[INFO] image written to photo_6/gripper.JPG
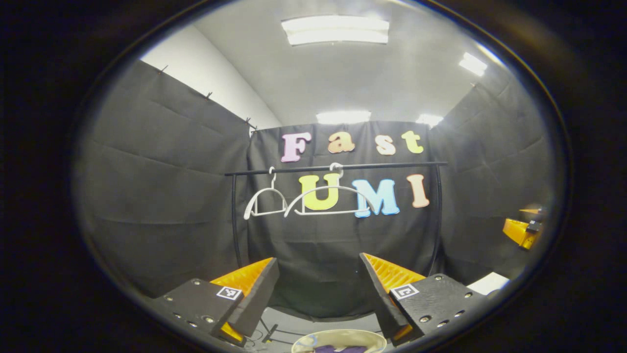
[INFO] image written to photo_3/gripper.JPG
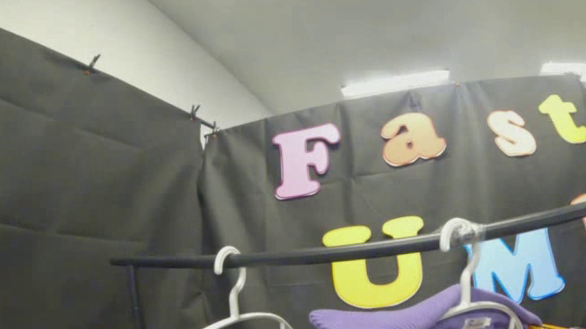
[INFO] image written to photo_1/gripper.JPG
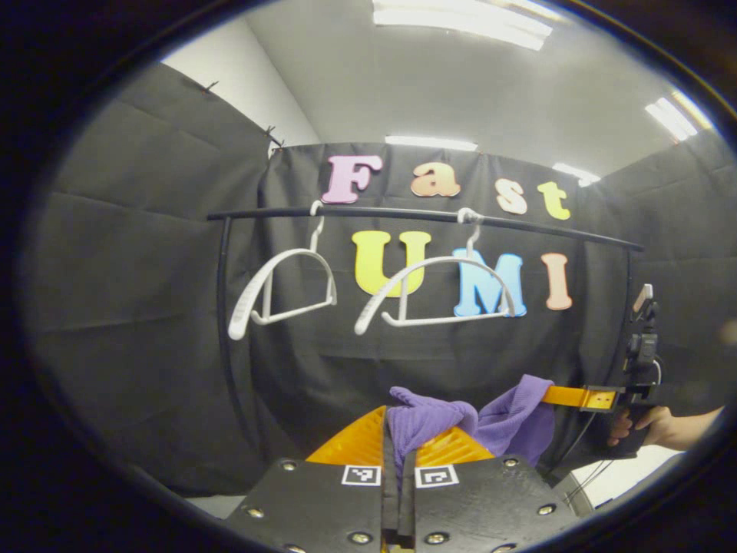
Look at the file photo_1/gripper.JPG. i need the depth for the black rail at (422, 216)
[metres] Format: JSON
{"estimate_m": 0.37}
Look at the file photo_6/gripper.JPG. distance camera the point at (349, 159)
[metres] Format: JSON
{"estimate_m": 1.30}
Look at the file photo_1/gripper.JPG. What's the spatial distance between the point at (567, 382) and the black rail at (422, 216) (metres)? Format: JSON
{"estimate_m": 1.13}
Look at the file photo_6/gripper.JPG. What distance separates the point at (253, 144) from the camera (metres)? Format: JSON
{"estimate_m": 1.58}
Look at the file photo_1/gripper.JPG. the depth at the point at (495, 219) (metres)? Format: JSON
{"estimate_m": 0.35}
